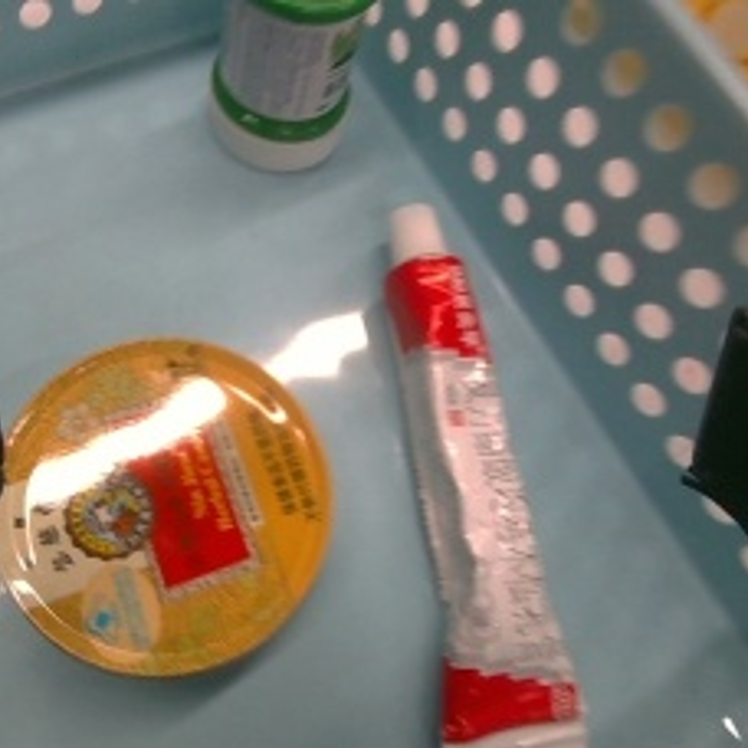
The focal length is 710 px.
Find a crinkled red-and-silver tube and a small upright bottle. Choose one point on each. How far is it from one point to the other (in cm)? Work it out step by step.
Crinkled red-and-silver tube: at (474, 526), depth ≈ 15.8 cm
Small upright bottle: at (287, 83), depth ≈ 17.8 cm
Difference across the image ≈ 11.5 cm
Depth difference = 17.8 − 15.8 = 2.0 cm
Distance = √(difference across the image² + depth difference²) = √(11.5² + 2.0²) = 11.7 cm
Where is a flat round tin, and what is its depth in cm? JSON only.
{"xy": [162, 500], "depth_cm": 14.4}
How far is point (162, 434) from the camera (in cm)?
14.8
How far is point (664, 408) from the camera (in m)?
0.168
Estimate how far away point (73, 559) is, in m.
0.137
